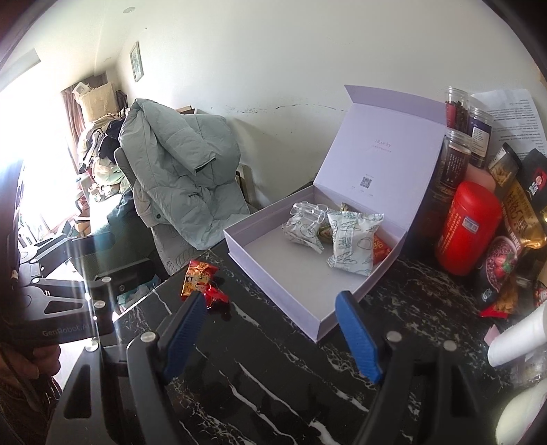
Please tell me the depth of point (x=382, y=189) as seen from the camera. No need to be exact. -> 35 centimeters
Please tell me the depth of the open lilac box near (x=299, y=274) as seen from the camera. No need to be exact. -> 33 centimeters
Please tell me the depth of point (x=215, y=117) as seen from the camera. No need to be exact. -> 85 centimeters
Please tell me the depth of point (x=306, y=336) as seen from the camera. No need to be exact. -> 25 centimeters
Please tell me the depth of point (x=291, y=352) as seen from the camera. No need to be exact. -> 23 centimeters
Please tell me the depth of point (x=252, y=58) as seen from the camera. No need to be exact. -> 61 centimeters
